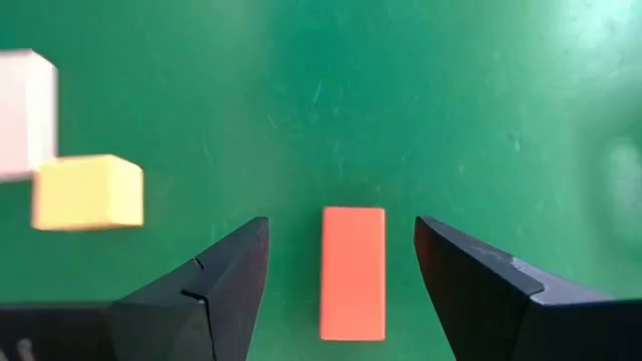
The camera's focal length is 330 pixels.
Is it wrong to say that the pale block at (24,113) sits left of the red block at (353,271) from the camera's point of view? Answer: no
Scanning the image left to right, which of the yellow-orange block at (87,193) or the red block at (353,271) would the arm reach last? Answer: the red block
A card covers exactly one half of the image, right or left. Which half must it be if the pale block at (24,113) is hidden? Answer: left
